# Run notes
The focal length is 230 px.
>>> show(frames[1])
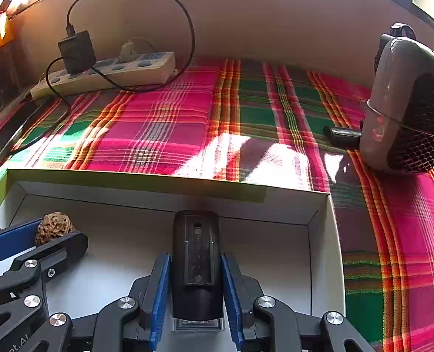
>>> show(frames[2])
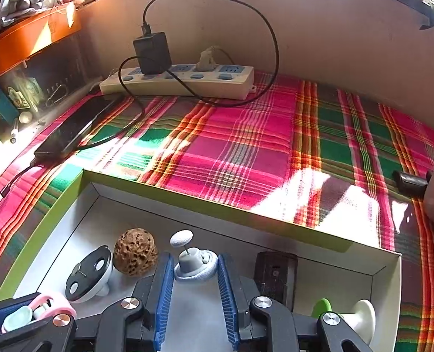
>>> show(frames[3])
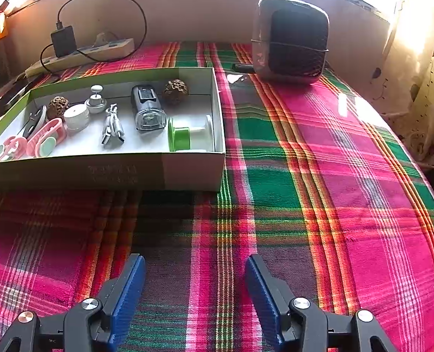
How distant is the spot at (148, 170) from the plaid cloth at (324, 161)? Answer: About 15.1 cm
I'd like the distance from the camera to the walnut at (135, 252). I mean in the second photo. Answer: About 12.4 cm
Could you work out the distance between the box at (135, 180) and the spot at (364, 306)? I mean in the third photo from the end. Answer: About 16.5 cm
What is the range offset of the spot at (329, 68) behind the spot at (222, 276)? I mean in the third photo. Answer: About 33.2 cm
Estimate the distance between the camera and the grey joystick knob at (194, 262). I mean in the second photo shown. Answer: About 10.8 cm
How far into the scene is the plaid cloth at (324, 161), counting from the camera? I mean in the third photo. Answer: About 19.2 cm
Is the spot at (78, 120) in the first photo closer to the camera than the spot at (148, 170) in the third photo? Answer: No
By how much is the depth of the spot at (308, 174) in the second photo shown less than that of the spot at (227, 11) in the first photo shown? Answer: 10.8 cm
